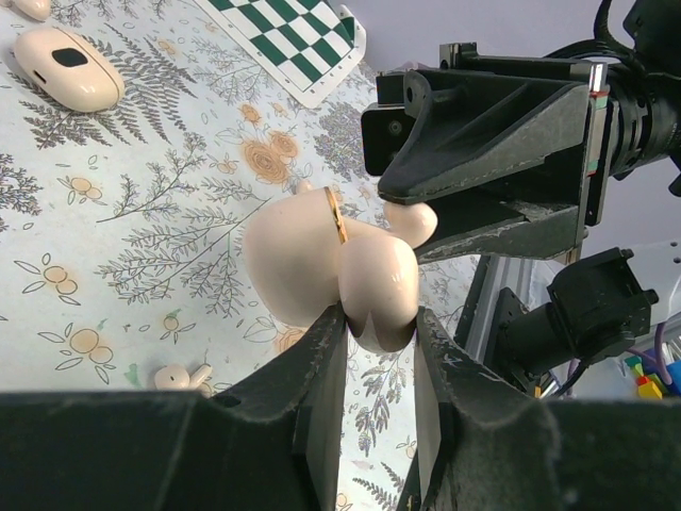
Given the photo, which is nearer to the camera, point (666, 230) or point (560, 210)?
point (560, 210)

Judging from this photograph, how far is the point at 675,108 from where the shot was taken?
20.9 centimetres

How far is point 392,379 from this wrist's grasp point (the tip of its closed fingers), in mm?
215

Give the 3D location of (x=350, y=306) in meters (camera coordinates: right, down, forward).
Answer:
(0.003, 0.014, 0.126)

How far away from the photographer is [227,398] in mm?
77

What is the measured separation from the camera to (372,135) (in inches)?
10.85

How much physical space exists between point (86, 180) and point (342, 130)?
0.301m

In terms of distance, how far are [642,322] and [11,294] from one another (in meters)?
0.444

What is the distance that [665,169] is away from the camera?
62.7 centimetres

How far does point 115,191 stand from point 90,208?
0.020 m

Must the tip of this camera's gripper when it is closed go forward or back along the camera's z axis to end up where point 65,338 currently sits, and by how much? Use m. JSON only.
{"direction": "forward", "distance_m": 0.073}

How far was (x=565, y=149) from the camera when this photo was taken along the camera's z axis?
0.528ft

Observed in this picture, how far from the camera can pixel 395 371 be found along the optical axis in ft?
1.167

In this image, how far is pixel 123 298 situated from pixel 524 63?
0.739 ft

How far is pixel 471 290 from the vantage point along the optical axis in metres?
0.513

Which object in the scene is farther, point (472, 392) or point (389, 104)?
point (389, 104)

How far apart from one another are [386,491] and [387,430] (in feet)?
0.132

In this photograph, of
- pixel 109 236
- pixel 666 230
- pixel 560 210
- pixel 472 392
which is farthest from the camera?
pixel 666 230

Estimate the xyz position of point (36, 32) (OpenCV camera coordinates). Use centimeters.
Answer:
(-17.4, -12.9, 28.1)

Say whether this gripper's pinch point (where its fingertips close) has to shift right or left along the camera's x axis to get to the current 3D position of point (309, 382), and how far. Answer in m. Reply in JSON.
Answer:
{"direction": "left", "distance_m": 0.018}

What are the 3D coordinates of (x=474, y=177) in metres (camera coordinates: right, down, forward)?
(0.041, -0.024, 0.138)

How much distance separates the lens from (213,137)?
36.7cm

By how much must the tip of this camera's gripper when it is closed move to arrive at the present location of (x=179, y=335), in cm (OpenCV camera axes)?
(-10.0, 2.3, 10.9)

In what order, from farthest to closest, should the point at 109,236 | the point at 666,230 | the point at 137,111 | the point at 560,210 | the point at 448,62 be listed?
the point at 666,230, the point at 137,111, the point at 109,236, the point at 448,62, the point at 560,210

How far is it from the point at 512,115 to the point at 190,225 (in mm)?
216

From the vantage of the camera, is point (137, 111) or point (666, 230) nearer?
point (137, 111)

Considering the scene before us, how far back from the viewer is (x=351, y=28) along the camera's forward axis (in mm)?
683
